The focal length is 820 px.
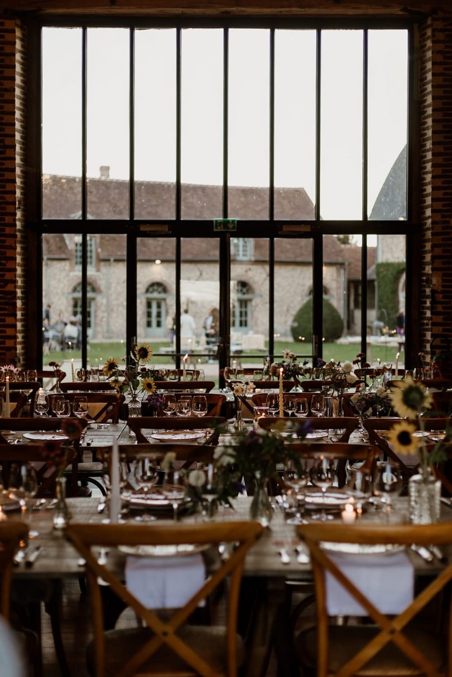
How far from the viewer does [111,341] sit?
1078 centimetres

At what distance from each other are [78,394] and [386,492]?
9.40ft

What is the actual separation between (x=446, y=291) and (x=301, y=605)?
24.9ft

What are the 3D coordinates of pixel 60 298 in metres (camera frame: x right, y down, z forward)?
(-2.15, -0.52, 10.70)

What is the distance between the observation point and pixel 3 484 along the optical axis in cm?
320

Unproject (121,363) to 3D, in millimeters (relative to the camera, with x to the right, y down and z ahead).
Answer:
(-1288, 309, 10125)

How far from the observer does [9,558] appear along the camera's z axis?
231 cm

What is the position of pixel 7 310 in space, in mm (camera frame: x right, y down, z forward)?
(-2689, -343, 10125)

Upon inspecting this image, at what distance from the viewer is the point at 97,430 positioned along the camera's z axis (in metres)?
5.41

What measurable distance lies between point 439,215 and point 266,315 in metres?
2.51

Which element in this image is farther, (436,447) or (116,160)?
(116,160)

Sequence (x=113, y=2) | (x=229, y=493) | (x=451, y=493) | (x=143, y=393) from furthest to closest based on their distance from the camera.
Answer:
(x=113, y=2)
(x=143, y=393)
(x=451, y=493)
(x=229, y=493)

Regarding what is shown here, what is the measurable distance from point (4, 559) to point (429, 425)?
9.78 ft

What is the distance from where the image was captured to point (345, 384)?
6363 millimetres

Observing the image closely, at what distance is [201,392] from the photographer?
7781 mm

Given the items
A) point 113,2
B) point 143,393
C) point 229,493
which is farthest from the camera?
point 113,2

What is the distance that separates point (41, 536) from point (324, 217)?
845cm

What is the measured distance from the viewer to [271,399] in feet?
17.8

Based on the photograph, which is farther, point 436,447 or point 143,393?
point 143,393

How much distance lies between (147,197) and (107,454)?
25.8 ft

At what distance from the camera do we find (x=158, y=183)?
10742mm

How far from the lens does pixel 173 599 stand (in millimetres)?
2412
